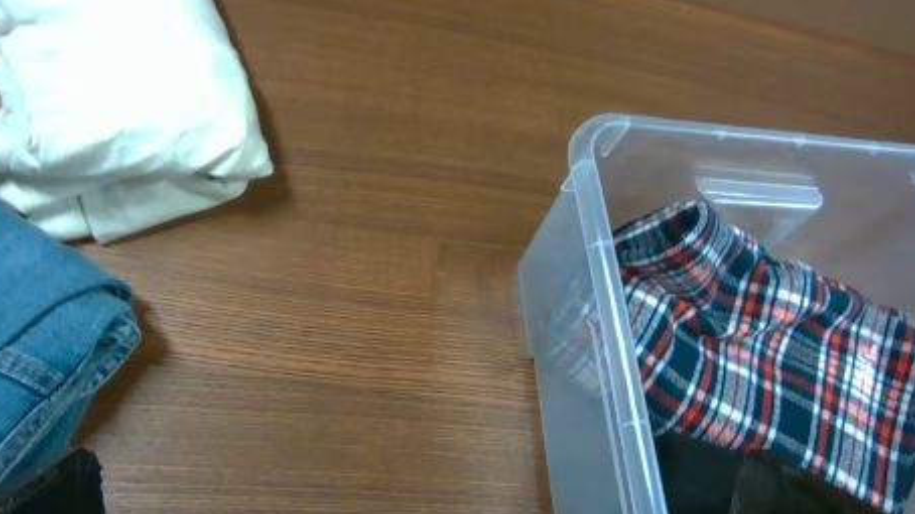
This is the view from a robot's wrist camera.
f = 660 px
Would the horizontal pixel coordinate of the centre be larger than that of the white garment located at (109, 138)? Yes.
Suppose you trimmed away the right half of the picture. Would most of the container located at (893, 214) remain? No.
